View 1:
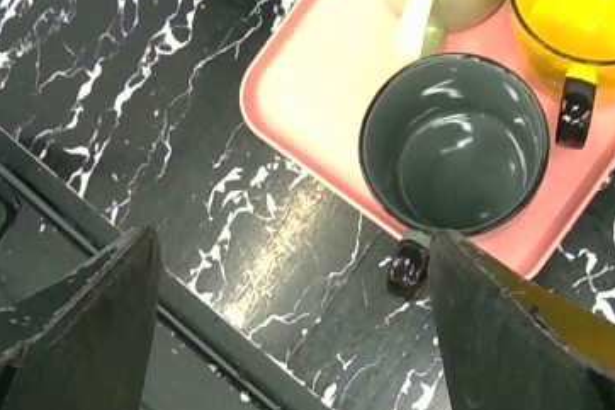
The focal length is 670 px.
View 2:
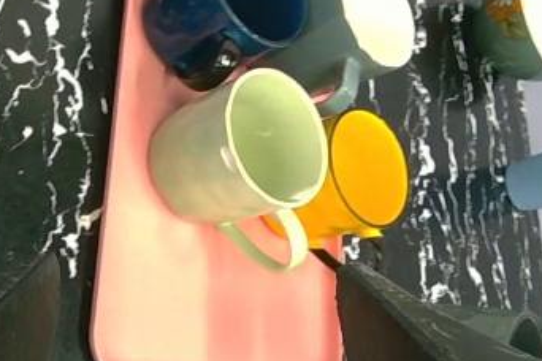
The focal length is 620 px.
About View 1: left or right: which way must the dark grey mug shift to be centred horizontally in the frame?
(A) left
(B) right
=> A
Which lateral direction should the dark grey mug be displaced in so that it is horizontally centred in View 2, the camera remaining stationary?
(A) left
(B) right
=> A
